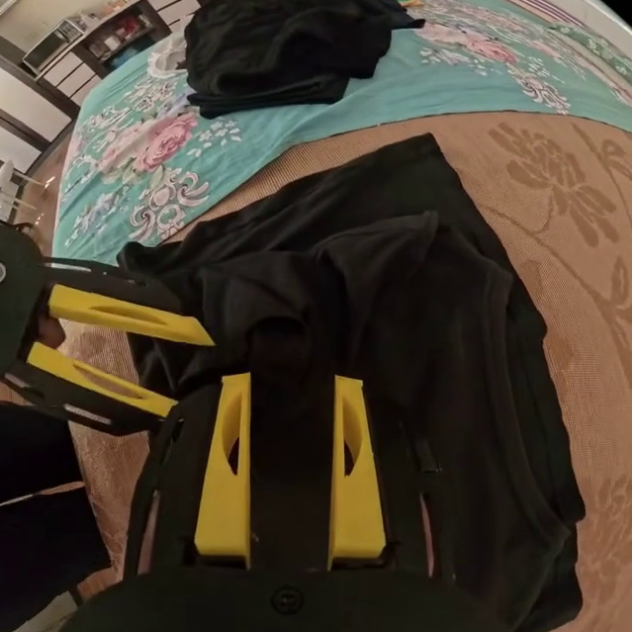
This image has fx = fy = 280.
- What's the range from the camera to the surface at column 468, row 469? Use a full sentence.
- Looking through the camera, the surface at column 468, row 469 is about 16.9 centimetres away.
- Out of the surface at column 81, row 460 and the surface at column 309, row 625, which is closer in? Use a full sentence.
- Looking at the surface at column 81, row 460 and the surface at column 309, row 625, what sits nearer the lens is the surface at column 309, row 625.
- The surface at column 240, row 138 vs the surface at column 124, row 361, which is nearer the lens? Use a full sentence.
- Between the surface at column 240, row 138 and the surface at column 124, row 361, the lens is nearest to the surface at column 124, row 361.
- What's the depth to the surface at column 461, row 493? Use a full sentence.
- From the lens, the surface at column 461, row 493 is about 16.5 centimetres away.
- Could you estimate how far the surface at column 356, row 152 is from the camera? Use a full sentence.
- The estimated depth of the surface at column 356, row 152 from the camera is 28.5 centimetres.
